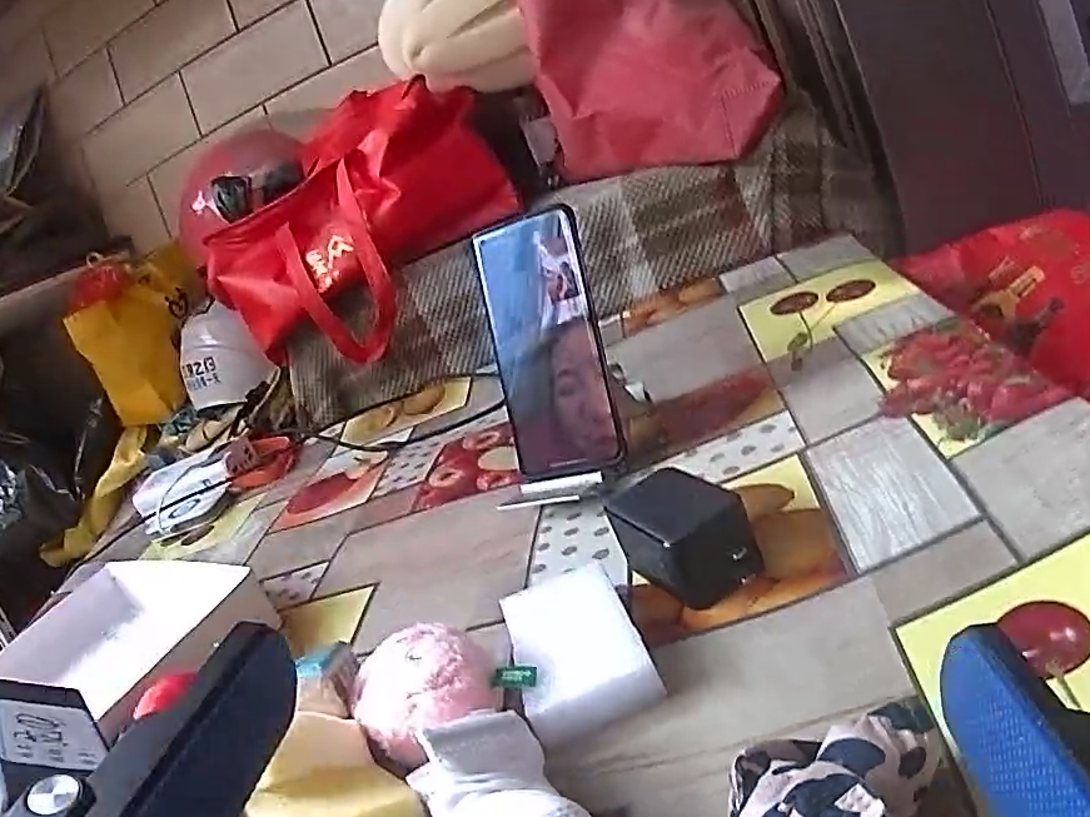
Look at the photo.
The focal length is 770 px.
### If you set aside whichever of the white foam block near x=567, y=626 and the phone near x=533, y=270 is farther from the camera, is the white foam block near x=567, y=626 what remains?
yes

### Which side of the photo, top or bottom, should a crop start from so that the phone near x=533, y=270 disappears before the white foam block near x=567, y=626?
top

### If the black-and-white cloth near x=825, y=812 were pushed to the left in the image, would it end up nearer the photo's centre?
yes

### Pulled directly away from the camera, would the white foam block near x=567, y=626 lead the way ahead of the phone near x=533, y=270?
no

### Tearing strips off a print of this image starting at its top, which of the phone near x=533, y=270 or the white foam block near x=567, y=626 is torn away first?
the phone

